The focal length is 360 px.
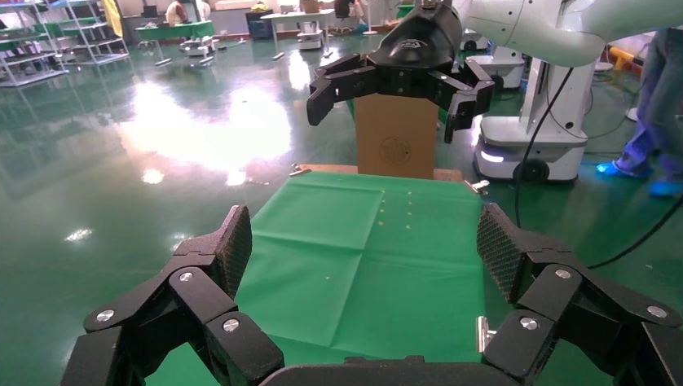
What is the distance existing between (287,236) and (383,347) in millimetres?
369

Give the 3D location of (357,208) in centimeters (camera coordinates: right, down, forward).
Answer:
(4.4, 4.5, 100.0)

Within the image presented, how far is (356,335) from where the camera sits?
65.6cm

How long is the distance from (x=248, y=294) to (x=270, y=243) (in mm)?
165

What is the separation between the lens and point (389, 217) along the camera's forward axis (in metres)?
0.97

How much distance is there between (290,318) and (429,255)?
364 millimetres

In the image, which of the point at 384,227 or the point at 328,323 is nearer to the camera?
the point at 328,323

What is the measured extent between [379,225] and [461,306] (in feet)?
0.99

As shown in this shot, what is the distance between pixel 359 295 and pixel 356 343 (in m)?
0.11

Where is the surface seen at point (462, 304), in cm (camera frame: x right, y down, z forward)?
(24.8, 22.9, 72.4)

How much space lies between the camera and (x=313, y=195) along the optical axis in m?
1.05

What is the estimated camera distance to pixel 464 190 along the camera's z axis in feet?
3.60

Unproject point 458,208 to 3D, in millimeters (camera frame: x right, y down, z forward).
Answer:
(333, 45, 1010)

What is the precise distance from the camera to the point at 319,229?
0.92 metres

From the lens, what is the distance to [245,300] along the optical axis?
2.331 feet

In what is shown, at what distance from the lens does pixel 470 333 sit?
26.18 inches

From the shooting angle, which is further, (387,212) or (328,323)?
(387,212)

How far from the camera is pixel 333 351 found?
0.62 metres

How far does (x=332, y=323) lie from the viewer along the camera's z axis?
0.67 meters

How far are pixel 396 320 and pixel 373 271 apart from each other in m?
0.14
